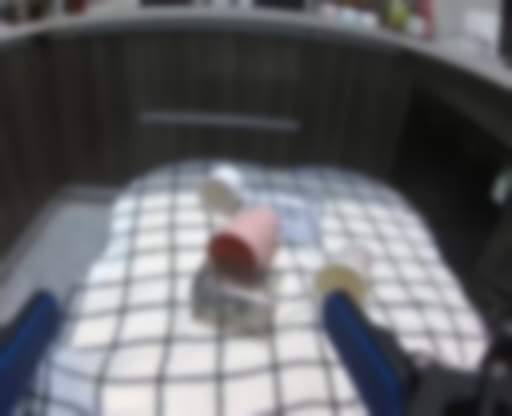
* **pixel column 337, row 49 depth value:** 99 cm
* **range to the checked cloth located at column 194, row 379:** 29 cm
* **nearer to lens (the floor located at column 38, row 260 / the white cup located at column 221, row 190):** the white cup
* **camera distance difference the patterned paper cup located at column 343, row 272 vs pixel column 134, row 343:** 6 cm
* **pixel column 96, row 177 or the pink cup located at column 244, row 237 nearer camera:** the pink cup located at column 244, row 237
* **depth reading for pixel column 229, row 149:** 119 cm
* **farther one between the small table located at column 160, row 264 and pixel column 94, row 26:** pixel column 94, row 26
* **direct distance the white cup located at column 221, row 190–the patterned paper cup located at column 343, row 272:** 24 cm
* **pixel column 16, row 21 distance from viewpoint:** 107 cm
